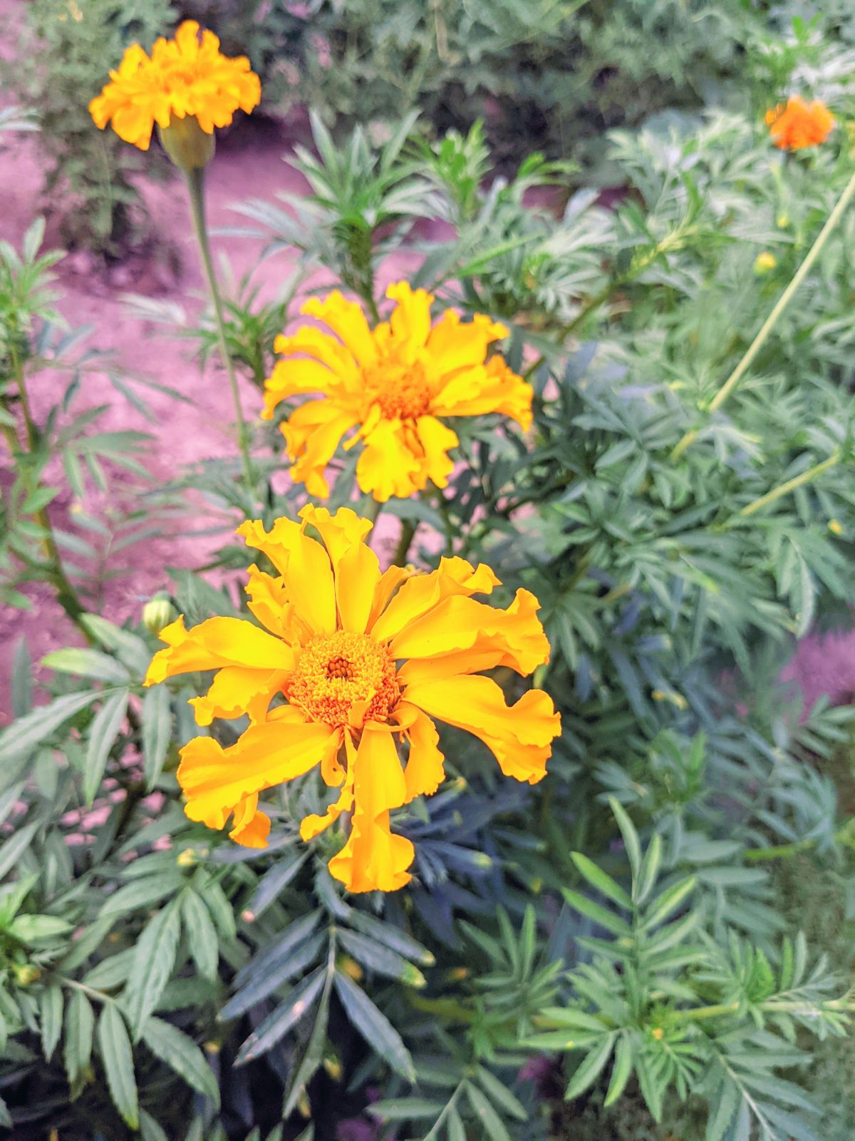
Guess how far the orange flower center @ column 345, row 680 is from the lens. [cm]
17.3 cm

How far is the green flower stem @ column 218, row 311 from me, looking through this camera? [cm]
23.7 cm

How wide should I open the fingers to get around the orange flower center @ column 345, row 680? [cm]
1.9 cm

